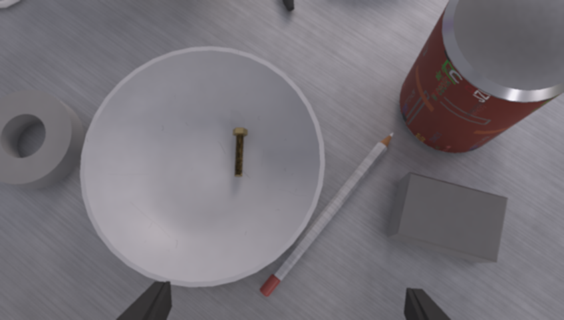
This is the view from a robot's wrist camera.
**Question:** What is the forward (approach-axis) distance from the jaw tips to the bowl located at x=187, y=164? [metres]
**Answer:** The bowl located at x=187, y=164: 0.206 metres.

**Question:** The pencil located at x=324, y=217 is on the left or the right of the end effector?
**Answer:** For the pencil located at x=324, y=217, it's right.

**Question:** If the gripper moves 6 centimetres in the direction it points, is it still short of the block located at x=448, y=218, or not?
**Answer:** yes

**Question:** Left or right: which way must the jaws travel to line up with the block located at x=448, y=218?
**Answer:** Hmm, right.

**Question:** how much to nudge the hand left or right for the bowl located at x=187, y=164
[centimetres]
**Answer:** 7.3 centimetres left, more or less.

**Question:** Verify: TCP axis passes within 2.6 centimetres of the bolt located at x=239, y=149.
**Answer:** no

